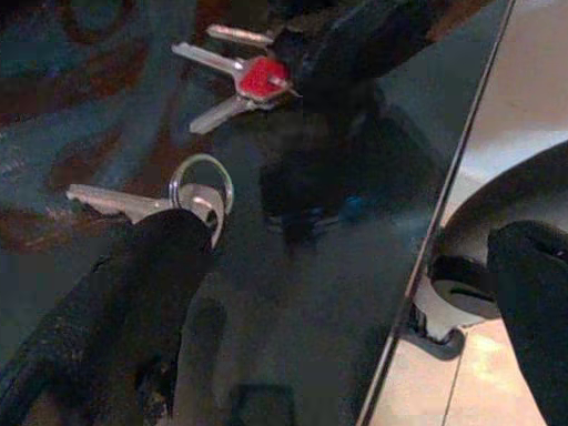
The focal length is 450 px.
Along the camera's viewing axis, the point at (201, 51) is 0.178 m out.
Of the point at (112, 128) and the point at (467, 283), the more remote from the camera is the point at (467, 283).
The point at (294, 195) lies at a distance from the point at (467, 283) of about 0.298 m.
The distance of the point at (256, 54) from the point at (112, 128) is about 0.062 m.
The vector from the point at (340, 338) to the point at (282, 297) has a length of 0.023 m.
